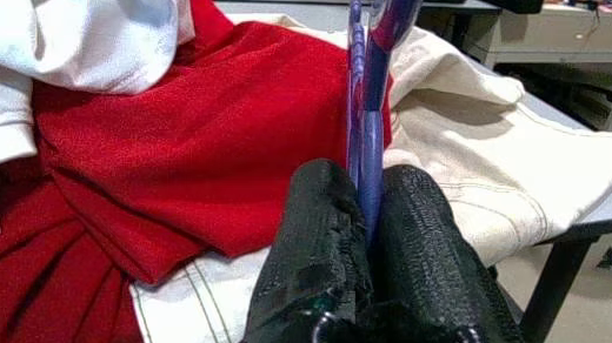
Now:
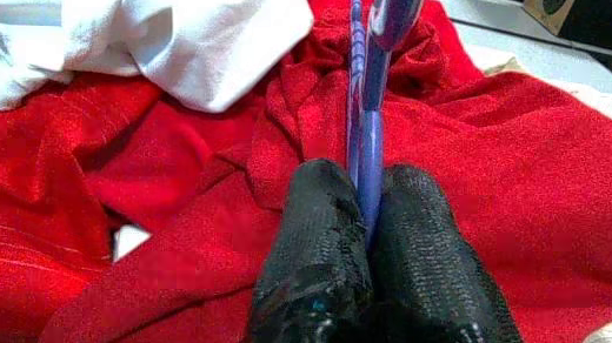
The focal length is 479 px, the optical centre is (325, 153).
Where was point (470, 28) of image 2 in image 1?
[279, 5]
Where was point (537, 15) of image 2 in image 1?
out of view
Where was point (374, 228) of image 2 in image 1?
on the gripper
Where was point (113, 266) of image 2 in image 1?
out of view
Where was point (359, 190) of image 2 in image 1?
on the gripper
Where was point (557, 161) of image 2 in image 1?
[266, 78]
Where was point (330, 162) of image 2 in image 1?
on the gripper
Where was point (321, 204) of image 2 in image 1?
on the gripper
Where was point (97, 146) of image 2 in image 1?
out of view
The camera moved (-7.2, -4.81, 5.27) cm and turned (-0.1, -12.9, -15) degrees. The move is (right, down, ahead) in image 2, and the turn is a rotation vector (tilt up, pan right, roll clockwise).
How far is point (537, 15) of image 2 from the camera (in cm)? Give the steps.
Same point in image 1: out of view, so can't triangulate
Depth: about 103.3 cm
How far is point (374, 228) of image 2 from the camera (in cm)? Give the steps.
Same point in image 1: it moves with the camera, so can't triangulate
Depth: about 8.0 cm
